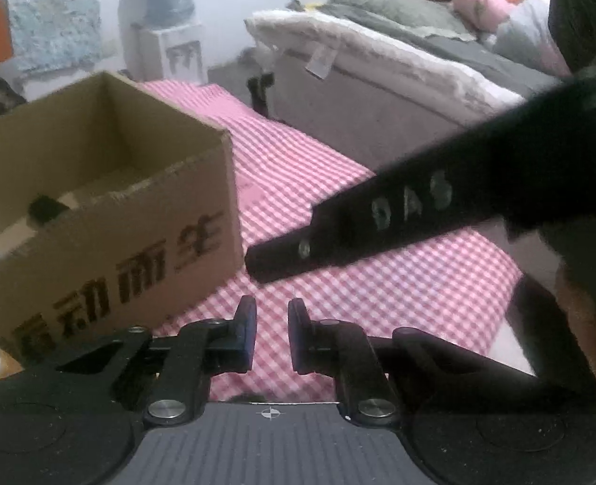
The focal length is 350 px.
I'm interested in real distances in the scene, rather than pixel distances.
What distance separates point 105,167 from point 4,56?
2.678 feet

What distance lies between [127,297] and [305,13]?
0.630m

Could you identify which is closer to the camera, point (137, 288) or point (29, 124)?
point (137, 288)

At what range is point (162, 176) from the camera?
0.150 meters

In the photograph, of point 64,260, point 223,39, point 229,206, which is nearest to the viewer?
point 64,260

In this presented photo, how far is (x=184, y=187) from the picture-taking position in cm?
16.3

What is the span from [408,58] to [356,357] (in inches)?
20.10

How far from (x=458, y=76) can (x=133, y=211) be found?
464 millimetres

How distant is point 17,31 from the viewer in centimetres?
93.9

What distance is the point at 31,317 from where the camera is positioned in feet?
0.421

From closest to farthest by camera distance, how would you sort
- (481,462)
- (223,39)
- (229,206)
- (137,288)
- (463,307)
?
(481,462), (137,288), (229,206), (463,307), (223,39)

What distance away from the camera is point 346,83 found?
1.923 ft

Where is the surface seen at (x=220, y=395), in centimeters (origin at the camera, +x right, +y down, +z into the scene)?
(-4.2, 8.6, 18.2)

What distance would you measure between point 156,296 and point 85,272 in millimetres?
52

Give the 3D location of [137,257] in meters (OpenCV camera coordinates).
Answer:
(-0.079, 0.008, 0.163)

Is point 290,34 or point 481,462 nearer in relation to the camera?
point 481,462

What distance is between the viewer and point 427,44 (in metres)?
0.505

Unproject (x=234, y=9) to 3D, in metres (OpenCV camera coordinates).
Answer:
(-0.322, -1.248, 1.598)

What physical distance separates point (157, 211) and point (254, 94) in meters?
0.701

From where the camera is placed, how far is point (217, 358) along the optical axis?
0.090m

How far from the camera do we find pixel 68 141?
0.274 metres

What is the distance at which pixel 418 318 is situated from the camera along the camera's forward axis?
221 mm
